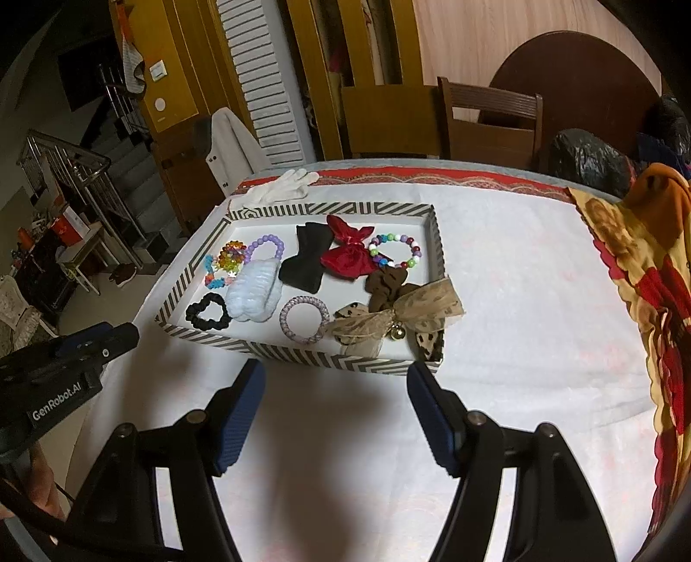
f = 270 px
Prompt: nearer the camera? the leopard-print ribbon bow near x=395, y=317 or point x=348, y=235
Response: The leopard-print ribbon bow near x=395, y=317

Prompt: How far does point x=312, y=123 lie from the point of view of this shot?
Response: ~1023 mm

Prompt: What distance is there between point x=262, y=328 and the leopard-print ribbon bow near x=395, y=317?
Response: ~150 mm

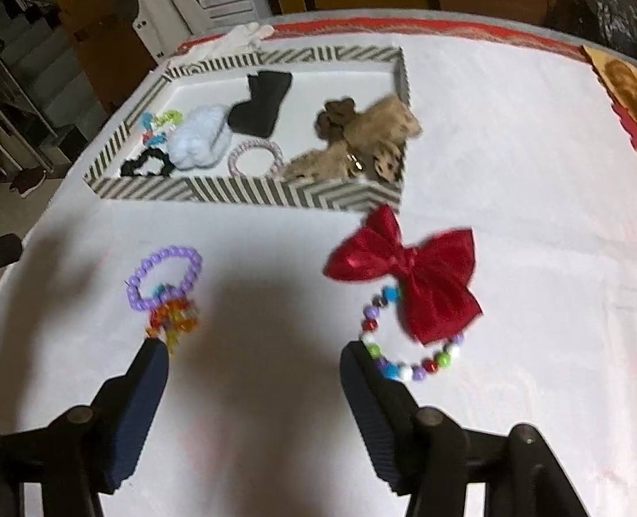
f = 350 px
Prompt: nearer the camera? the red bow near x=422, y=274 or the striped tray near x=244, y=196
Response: The red bow

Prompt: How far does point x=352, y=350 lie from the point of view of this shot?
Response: ~108 mm

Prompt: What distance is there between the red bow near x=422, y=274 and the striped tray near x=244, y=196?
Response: ~159 mm

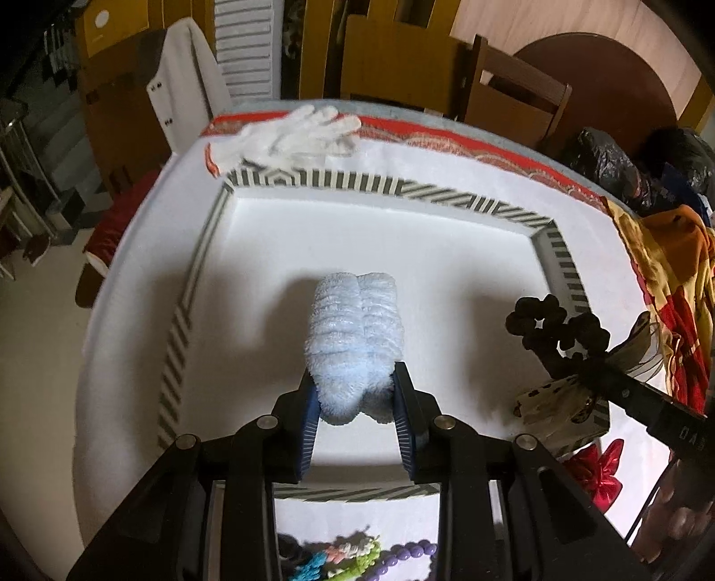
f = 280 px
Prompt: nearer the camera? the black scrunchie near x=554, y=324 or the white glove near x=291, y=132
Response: The black scrunchie

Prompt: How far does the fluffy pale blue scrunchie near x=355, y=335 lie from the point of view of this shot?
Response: ~111 mm

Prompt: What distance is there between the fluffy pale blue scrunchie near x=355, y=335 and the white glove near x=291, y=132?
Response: ~281 mm

